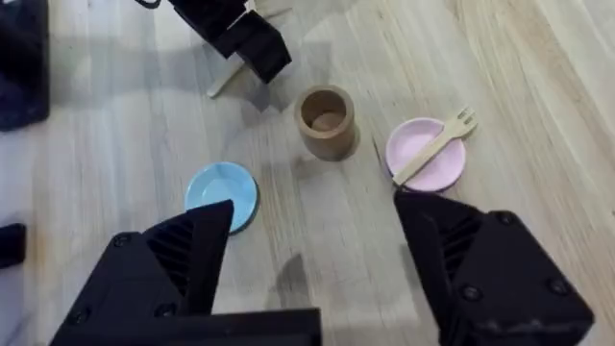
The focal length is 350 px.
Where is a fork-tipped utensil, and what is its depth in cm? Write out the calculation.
Position in the image: (434, 147)
Edges: (393, 177), (474, 114)
Size in the image = sqrt((474 - 393)^2 + (177 - 114)^2) = 103 px
True size: about 11.0 cm
Distance from the camera = focal length * true size / size in the image = 350 * 11.0 / 103 = 37.4 cm
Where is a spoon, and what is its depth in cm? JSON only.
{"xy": [227, 79], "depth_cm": 42.5}
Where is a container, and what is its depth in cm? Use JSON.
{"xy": [326, 119], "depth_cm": 38.1}
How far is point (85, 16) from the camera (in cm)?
48.8
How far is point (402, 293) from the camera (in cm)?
33.4
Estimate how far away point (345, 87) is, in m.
0.406
